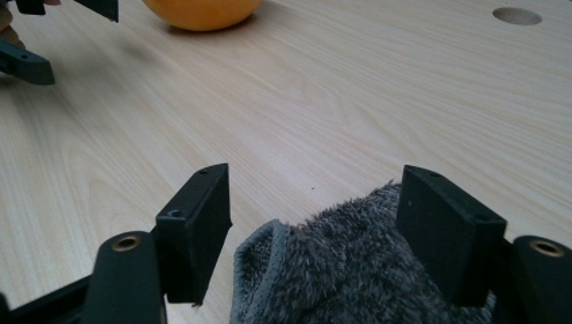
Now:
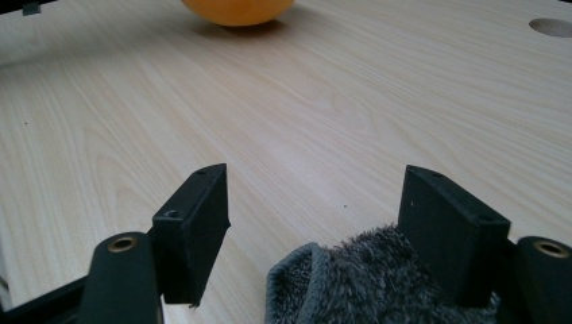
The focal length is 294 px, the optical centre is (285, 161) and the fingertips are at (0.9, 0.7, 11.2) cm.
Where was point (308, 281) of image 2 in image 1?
[270, 255]
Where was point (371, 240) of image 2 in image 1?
[332, 216]
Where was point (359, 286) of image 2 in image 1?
[319, 258]
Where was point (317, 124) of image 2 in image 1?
[288, 112]
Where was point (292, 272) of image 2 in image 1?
[257, 249]
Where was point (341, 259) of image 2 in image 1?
[302, 234]
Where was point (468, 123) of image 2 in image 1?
[433, 107]
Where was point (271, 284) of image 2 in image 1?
[238, 261]
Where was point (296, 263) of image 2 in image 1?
[260, 241]
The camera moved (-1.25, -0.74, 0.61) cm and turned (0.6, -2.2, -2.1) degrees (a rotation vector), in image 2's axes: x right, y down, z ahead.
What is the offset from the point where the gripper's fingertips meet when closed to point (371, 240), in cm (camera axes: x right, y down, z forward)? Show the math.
Match in image 1: (332, 216)
Lens distortion: small
Without the rotation = (332, 216) rotated by (-0.6, 2.2, 2.1) degrees = (342, 221)
Disparity in x = 342 − 371 = -29 px
Pixels from centre = 342 − 285 = 57 px
Depth = (focal length × move right − pixels from centre × move ahead) / disparity = (294 × (-1.25) − 57 × 0.61) / (-29) = (-367.5 − 34.77) / (-29) = -402.27 / (-29) = 13.9 cm
Right of the camera = (x − centre x) × depth / focal length = (371 − 285) × 13.9 / 294 = 4.1 cm
Down from the camera = (y − centre y) × depth / focal length = (240 − 161) × 13.9 / 294 = 3.7 cm
Offset = (right, down, depth) − fingertips = (4.1, 3.7, 13.9) − (0.9, 0.7, 11.2) = (3.2, 3.0, 2.7) cm
Is that point where the fingertips would close? no
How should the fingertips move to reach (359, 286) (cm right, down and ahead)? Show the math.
Match in image 1: (319, 258)
Lens distortion: small
Without the rotation = (319, 258) rotated by (-0.6, 2.2, 2.1) degrees = (327, 263)
Disparity in x = 327 − 359 = -32 px
Pixels from centre = 327 − 285 = 42 px
Depth = (focal length × move right − pixels from centre × move ahead) / disparity = (294 × (-1.25) − 42 × 0.61) / (-32) = (-367.5 − 25.62) / (-32) = -393.12 / (-32) = 12.3 cm
Right of the camera = (x − centre x) × depth / focal length = (359 − 285) × 12.3 / 294 = 3.1 cm
Down from the camera = (y − centre y) × depth / focal length = (286 − 161) × 12.3 / 294 = 5.2 cm
Offset = (right, down, depth) − fingertips = (3.1, 5.2, 12.3) − (0.9, 0.7, 11.2) = (2.2, 4.5, 1.1) cm
Is that point where the fingertips would close? no
